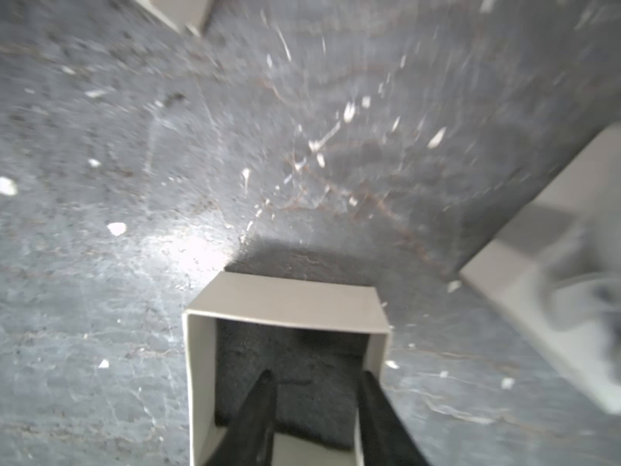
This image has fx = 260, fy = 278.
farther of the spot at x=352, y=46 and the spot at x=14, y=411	spot at x=14, y=411
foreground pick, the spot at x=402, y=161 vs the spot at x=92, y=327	spot at x=402, y=161
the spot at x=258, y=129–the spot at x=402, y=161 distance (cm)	6
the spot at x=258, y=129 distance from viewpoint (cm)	11
